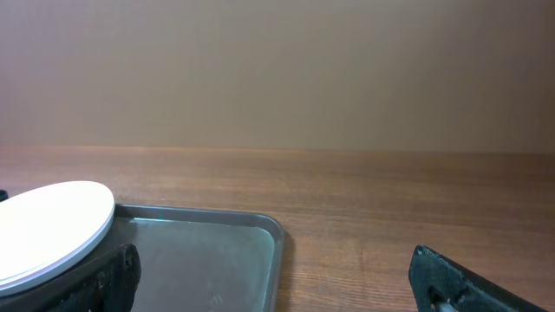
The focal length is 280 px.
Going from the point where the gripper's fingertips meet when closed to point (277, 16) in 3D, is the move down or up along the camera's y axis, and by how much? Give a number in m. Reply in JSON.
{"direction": "up", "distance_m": 0.292}

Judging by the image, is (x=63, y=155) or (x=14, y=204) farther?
(x=63, y=155)

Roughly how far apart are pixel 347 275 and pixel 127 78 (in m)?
0.576

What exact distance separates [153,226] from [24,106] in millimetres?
541

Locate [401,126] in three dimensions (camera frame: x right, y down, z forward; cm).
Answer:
(26.3, -5.8, 58.5)

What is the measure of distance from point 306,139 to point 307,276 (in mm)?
349

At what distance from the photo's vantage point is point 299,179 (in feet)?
1.685

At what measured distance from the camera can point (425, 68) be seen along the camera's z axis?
20.86 inches

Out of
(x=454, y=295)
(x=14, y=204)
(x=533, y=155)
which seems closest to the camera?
(x=454, y=295)

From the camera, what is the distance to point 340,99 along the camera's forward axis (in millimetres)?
573

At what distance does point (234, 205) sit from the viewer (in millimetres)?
445

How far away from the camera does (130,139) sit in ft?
2.196

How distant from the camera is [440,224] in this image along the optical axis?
1.282 ft

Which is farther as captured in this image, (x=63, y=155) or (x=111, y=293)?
(x=63, y=155)

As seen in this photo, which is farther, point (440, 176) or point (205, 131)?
point (205, 131)

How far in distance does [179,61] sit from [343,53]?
0.330 meters

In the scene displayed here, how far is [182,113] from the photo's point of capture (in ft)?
2.050

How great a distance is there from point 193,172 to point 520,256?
0.509 metres

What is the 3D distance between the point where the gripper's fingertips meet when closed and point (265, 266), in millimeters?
253

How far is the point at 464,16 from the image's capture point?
48.6 cm

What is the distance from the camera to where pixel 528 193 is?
1.496 feet

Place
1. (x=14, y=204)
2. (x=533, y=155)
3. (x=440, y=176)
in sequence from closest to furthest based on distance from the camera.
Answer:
(x=14, y=204)
(x=440, y=176)
(x=533, y=155)

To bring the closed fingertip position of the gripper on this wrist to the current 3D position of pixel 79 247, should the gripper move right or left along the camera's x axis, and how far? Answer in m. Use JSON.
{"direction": "left", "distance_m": 0.222}

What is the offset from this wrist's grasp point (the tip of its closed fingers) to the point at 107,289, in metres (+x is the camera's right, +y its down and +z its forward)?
(-0.046, 0.003, -0.017)

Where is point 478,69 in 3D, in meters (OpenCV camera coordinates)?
(0.380, -0.159, 0.521)

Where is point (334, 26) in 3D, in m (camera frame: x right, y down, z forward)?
(0.109, -0.236, 0.515)

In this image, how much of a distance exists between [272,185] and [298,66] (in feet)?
0.785
